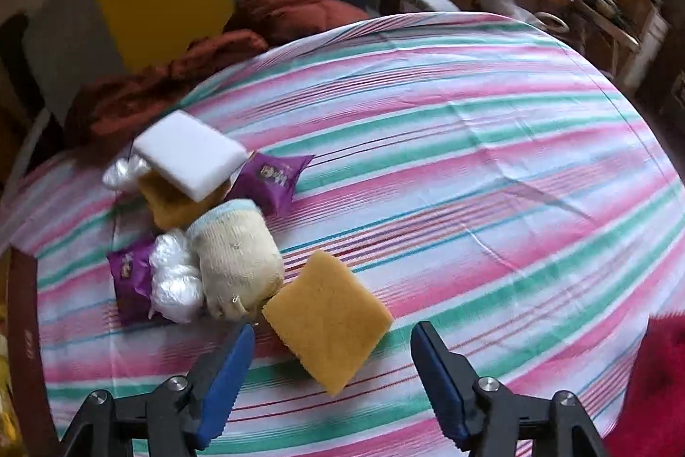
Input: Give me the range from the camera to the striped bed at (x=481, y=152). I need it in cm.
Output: It's 23.0 cm away.
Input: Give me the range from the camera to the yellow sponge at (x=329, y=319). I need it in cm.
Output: It's 15.5 cm away.
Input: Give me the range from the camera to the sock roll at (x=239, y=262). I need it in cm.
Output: It's 16.8 cm away.
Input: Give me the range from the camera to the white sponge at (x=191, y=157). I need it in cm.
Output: It's 20.2 cm away.
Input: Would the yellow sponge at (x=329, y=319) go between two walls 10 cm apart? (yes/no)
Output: yes
